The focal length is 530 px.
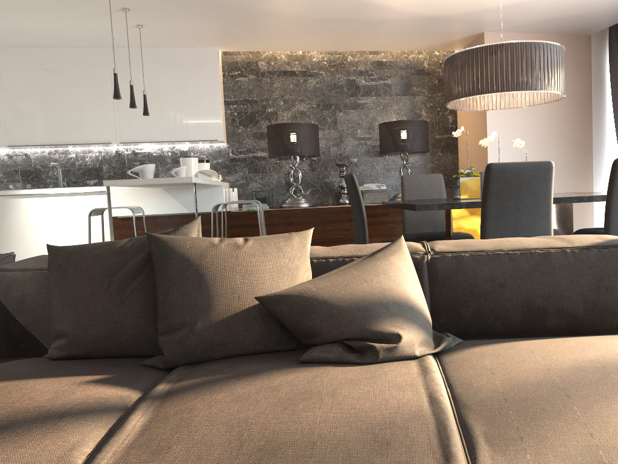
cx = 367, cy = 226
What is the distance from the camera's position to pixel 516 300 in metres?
1.61

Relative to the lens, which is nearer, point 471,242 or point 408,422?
point 408,422

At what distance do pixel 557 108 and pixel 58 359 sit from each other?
5.75m

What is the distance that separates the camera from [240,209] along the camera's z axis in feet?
20.1

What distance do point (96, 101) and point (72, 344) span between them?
5.09 metres

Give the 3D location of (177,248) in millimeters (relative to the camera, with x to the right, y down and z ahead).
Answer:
(-532, 60, 1489)

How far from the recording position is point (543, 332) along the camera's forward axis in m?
1.63

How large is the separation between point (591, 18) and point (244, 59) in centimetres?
386

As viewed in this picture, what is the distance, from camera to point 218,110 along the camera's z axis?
5961 mm

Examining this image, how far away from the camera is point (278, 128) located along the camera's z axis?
19.3 feet

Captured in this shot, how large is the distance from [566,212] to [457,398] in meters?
2.90

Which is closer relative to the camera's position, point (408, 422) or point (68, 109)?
point (408, 422)

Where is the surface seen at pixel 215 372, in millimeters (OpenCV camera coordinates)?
(-358, 343, 1252)

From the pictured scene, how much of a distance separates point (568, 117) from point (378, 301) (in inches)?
213

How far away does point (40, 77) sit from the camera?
5.65 metres

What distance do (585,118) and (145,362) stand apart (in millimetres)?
5898

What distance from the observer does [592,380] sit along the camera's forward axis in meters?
1.12

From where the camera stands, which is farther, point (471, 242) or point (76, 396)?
point (471, 242)

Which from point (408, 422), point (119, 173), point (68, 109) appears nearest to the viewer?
point (408, 422)

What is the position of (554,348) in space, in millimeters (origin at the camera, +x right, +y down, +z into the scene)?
(471, 307, 1340)

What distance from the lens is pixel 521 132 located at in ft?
19.5

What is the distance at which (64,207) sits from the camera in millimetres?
5442

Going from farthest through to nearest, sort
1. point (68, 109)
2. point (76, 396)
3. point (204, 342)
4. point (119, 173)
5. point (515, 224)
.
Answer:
point (119, 173) > point (68, 109) > point (515, 224) > point (204, 342) > point (76, 396)
